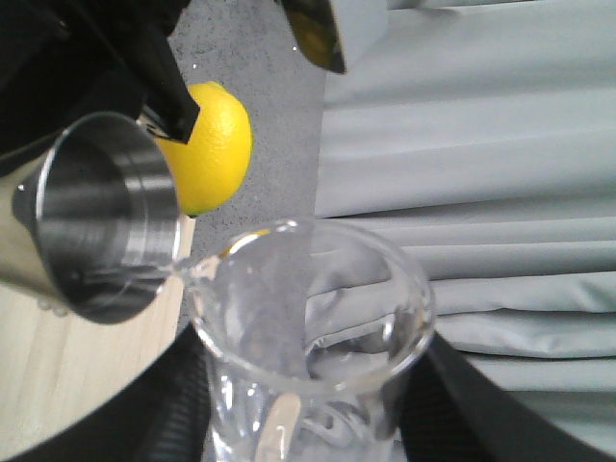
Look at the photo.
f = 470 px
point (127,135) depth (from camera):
117 mm.
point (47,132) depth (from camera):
128 mm.
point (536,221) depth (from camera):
593 mm.
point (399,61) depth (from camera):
754 mm.
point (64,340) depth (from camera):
248 mm.
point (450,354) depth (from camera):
92 mm.
